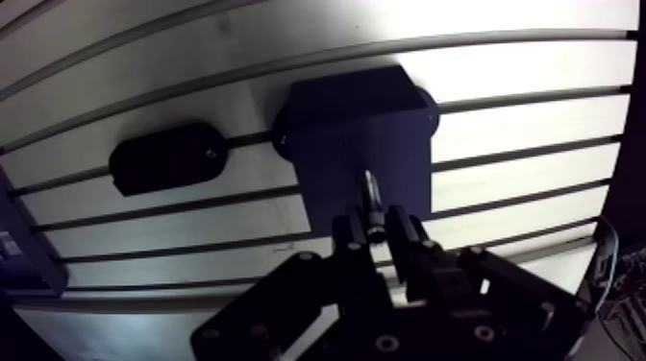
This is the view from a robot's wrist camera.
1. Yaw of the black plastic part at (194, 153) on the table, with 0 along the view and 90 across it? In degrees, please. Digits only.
83
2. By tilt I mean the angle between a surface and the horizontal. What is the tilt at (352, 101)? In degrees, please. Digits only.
88
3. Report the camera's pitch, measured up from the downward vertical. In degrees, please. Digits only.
34
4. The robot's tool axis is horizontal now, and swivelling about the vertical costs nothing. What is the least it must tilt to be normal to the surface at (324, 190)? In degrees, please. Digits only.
90
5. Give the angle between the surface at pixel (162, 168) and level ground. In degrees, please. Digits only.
13
